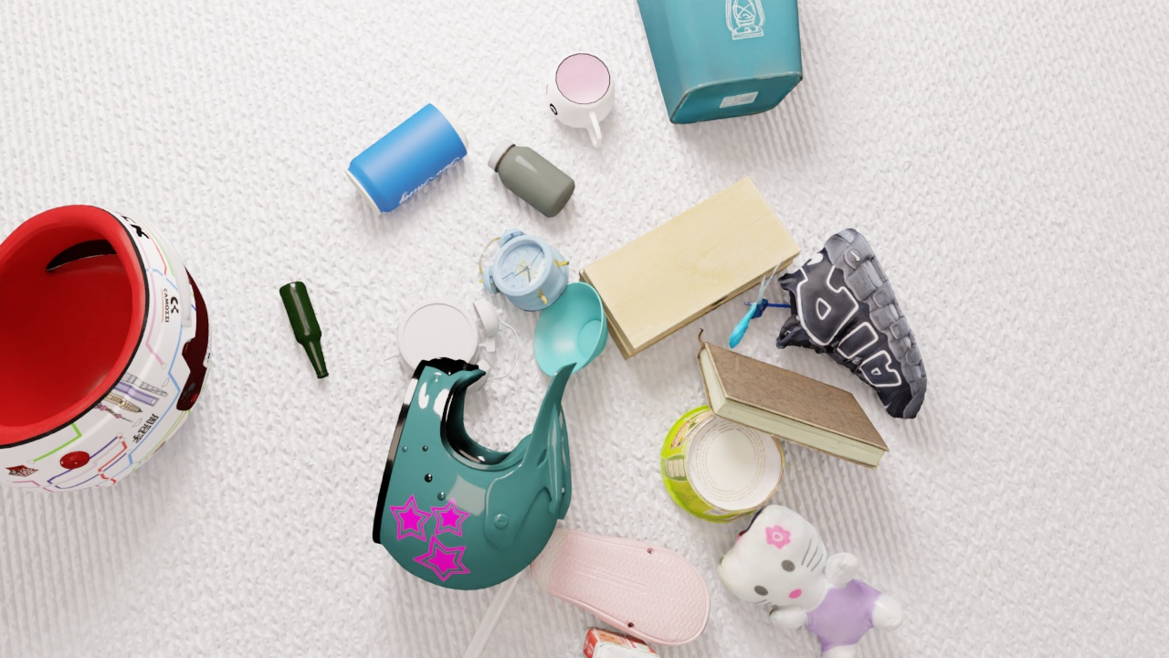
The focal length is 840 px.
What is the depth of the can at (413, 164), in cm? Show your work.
Opposite edges: (362, 192), (452, 125)
True size: about 14.3 cm
Apparent size = sqrt((452 - 362)^2 + (192 - 125)^2) = 112 px
Distance from the camera = focal length * true size / apparent size = 840 * 14.3 / 112 = 107.2 cm
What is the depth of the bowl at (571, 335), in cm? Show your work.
Opposite edges: (573, 282), (573, 372)
True size: about 11.2 cm
Apparent size = 372 - 282 = 90 px
Distance from the camera = focal length * true size / apparent size = 840 * 11.2 / 90 = 104.5 cm
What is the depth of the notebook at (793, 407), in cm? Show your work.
Opposite edges: (699, 368), (888, 447)
True size: about 24.8 cm
Apparent size = sqrt((888 - 699)^2 + (447 - 368)^2) = 205 px
Distance from the camera = focal length * true size / apparent size = 840 * 24.8 / 205 = 101.6 cm
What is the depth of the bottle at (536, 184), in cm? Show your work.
Opposite edges: (494, 150), (567, 203)
True size: about 11.6 cm
Apparent size = sqrt((567 - 494)^2 + (203 - 150)^2) = 90 px
Distance from the camera = focal length * true size / apparent size = 840 * 11.6 / 90 = 108.3 cm
